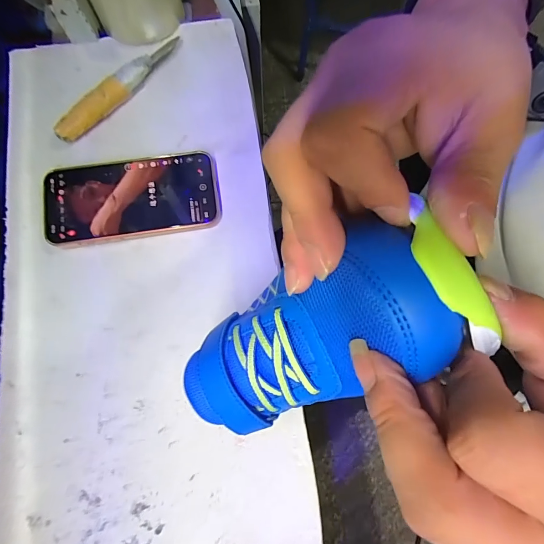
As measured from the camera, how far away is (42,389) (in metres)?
0.300

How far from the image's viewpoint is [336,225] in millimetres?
124

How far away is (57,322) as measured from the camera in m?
0.310

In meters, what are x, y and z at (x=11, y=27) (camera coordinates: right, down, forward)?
(-0.373, -0.350, 0.480)

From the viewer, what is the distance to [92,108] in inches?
13.44

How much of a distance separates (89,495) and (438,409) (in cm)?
29.9

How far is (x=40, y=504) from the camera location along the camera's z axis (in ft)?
0.923

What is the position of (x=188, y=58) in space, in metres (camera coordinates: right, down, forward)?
(-0.093, -0.236, 0.372)

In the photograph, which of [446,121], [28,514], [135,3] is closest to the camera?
[446,121]

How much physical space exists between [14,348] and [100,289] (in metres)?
0.089

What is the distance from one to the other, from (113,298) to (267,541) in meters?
0.248

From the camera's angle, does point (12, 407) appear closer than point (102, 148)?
Yes

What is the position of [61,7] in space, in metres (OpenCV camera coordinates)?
(-0.213, -0.266, 0.339)

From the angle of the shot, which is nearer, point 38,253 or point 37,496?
point 37,496

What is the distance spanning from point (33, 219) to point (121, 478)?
259 millimetres

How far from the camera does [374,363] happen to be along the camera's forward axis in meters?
0.118

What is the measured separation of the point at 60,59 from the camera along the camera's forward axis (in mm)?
375

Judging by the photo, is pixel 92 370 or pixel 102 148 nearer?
pixel 92 370

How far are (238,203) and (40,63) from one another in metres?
0.278

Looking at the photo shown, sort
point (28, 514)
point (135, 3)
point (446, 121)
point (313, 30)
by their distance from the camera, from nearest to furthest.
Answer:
point (446, 121)
point (28, 514)
point (135, 3)
point (313, 30)

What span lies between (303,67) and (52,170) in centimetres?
144.4

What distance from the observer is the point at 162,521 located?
28.0 cm

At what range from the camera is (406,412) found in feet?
0.345
